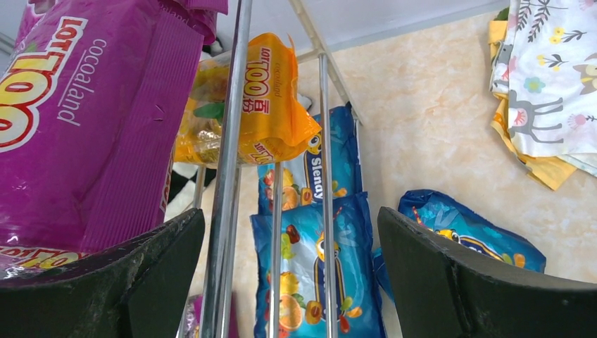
Q1. Is the purple bag at x=96, y=82 on the right-hand or left-hand side of the blue fruit-candy bag at x=301, y=277 in this picture?
A1. Left

Q2. The orange bag at x=279, y=127 stays put; if you carried the purple bag at x=96, y=82 there, would you move it right or left across the image?
A2. Right

Q3. The purple bag at x=96, y=82 stays put while the blue fruit-candy bag at x=301, y=277 is moved to it. Is that move closer to the camera or farther from the camera?
A3. Closer

Q4. Direction in the image for moving the purple bag at x=96, y=82 to the blue fruit-candy bag at x=301, y=277? Answer up or down.
A4. Down

Q5. When the orange bag at x=279, y=127 is the comparison point, does the purple bag at x=96, y=82 sit closer to the camera or farther from it?
A5. Closer

Q6. To get the blue fruit-candy bag at x=301, y=277 onto the orange bag at x=279, y=127, is the required image direction down or up?
A6. Up

